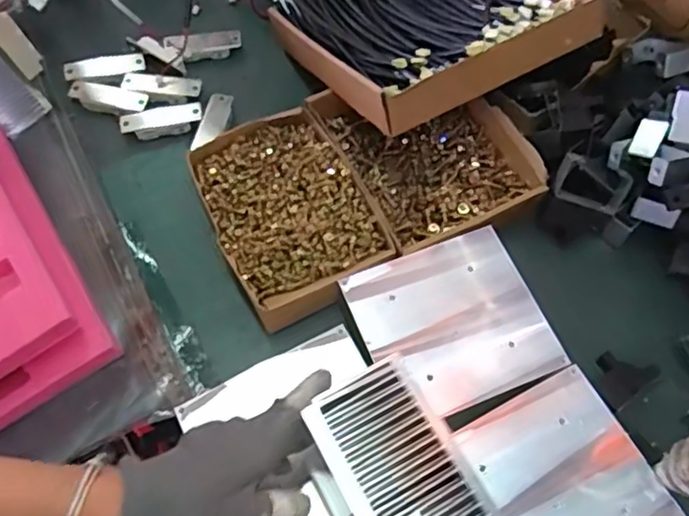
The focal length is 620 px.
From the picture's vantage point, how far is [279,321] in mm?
579

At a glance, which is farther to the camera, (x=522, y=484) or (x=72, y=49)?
(x=72, y=49)

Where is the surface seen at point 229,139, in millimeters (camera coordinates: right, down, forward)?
(-121, -125, 651)

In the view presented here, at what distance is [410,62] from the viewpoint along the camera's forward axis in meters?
0.615

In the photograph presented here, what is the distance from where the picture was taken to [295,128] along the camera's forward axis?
65.9 cm

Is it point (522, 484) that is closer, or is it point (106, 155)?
point (522, 484)

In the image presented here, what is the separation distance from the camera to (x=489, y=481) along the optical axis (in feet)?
1.621

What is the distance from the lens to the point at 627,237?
24.91 inches

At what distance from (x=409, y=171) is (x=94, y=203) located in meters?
0.343

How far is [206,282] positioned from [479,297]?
265 millimetres

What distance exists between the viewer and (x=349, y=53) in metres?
0.650

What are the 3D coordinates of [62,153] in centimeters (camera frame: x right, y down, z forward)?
(-32.2, -11.9, 70.6)

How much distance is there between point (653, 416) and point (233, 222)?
0.432m

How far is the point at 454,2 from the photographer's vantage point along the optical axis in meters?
0.679

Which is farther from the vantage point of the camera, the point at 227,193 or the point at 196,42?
the point at 196,42

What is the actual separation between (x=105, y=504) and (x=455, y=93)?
0.452 metres

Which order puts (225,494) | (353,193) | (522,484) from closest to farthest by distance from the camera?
(225,494) → (522,484) → (353,193)

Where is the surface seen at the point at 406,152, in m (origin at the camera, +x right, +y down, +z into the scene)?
(0.069, -0.117, 0.686)

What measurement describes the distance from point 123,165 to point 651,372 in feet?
1.903

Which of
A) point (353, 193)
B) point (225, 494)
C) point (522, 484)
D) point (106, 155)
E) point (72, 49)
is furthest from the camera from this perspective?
point (72, 49)

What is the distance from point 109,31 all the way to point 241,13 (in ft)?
0.565

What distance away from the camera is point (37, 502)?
310mm

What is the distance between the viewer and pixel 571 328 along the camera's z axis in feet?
2.006
